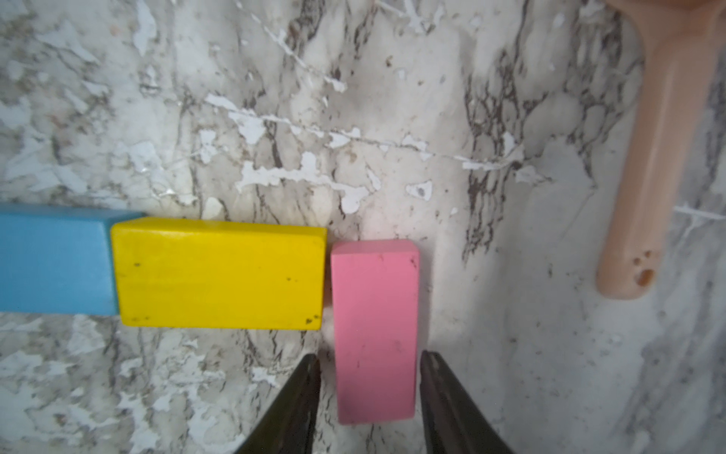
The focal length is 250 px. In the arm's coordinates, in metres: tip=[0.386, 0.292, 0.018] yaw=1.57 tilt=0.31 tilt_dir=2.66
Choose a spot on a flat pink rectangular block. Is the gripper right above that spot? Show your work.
Flat pink rectangular block: at (375, 314)
Where the gripper would land: (366, 370)
Error right in the picture ≈ 0.003 m
Error up in the picture ≈ 0.025 m
Picture right, in the arm's axes = (cos(yaw), sin(yaw)) = (cos(1.57), sin(1.57)) = (0.001, 1.000)
Picture up, in the arm's axes = (-sin(yaw), cos(yaw)) = (-1.000, 0.001)
Move = error right × picture right + error up × picture up = 0.003 × (0.001, 1.000) + 0.025 × (-1.000, 0.001) = (-0.025, 0.003) m
New position = tip + move = (0.386, 0.292) + (-0.025, 0.003) = (0.361, 0.295) m
Distance to move = √((-0.025)² + 0.003²) = 0.025 m
Lined up (within 0.02 m)? 0.025 ≥ 0.02, so no
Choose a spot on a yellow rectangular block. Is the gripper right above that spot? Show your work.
Yellow rectangular block: at (219, 271)
Where the gripper would land: (366, 370)
Error right in the picture ≈ -0.045 m
Error up in the picture ≈ 0.041 m
Picture right, in the arm's axes = (cos(yaw), sin(yaw)) = (cos(1.57), sin(1.57)) = (0.001, 1.000)
Picture up, in the arm's axes = (-sin(yaw), cos(yaw)) = (-1.000, 0.001)
Move = error right × picture right + error up × picture up = -0.045 × (0.001, 1.000) + 0.041 × (-1.000, 0.001) = (-0.041, -0.045) m
New position = tip + move = (0.386, 0.292) + (-0.041, -0.045) = (0.345, 0.247) m
Distance to move = √((-0.041)² + (-0.045)²) = 0.061 m
Lined up (within 0.02 m)? 0.061 ≥ 0.02, so no
